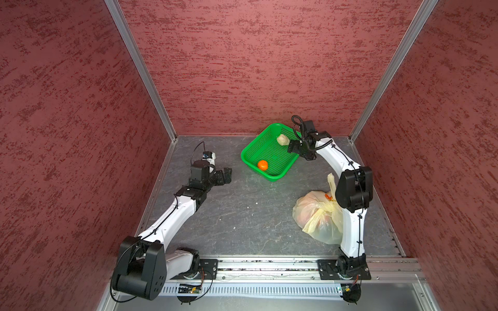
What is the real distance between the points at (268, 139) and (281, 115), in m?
0.169
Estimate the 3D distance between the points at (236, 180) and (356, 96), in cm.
81.7
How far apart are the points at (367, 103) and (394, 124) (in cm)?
21.8
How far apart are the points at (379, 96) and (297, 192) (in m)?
0.684
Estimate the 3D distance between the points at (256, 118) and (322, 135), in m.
0.522
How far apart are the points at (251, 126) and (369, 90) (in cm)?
69.6
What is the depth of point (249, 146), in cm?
105.3
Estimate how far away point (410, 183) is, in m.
0.820
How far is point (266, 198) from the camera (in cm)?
96.2
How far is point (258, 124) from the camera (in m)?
1.201
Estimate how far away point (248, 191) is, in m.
0.986
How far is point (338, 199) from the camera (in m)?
0.621
